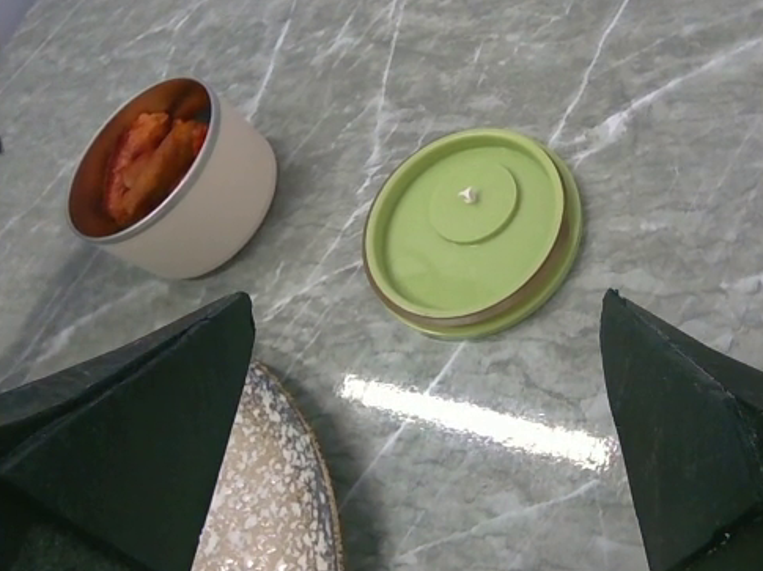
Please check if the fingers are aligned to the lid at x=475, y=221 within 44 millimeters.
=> No.
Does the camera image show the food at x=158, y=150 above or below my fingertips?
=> Above.
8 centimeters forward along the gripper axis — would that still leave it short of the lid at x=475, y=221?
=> Yes.
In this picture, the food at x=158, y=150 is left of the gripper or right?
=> Left.
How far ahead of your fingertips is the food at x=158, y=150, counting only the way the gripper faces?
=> 0.194 meters.
